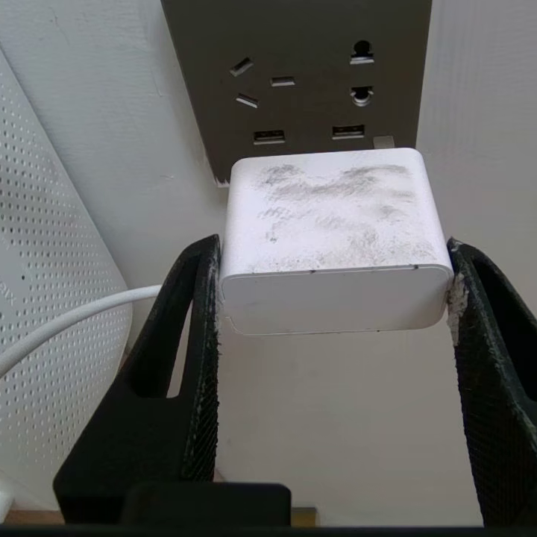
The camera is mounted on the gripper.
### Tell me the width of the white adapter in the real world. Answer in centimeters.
About 5.4 centimeters across.

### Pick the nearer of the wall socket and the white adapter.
That would be the white adapter.

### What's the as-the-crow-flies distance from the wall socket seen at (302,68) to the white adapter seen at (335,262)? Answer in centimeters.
~7.6 centimeters

